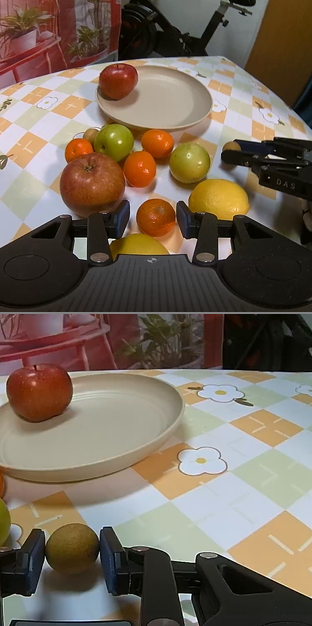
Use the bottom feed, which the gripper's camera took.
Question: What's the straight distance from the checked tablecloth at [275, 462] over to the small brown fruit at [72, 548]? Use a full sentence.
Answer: The distance of the checked tablecloth at [275, 462] from the small brown fruit at [72, 548] is about 0.180m.

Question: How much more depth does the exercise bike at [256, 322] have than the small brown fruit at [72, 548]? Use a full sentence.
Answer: Behind the small brown fruit at [72, 548], at a greater camera distance, sits the exercise bike at [256, 322], by 0.984m.

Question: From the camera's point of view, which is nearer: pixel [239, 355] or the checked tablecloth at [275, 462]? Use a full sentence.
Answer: Of pixel [239, 355] and the checked tablecloth at [275, 462], the one in front from the camera's view is the checked tablecloth at [275, 462].

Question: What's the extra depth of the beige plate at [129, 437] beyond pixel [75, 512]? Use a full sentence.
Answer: Measured from the camera, the beige plate at [129, 437] sits behind pixel [75, 512] by 0.069m.

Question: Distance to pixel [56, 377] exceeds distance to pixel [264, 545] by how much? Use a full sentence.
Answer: The additional distance from the camera to pixel [56, 377], beyond pixel [264, 545], is 0.117m.

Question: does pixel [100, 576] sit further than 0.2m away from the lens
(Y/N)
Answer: N

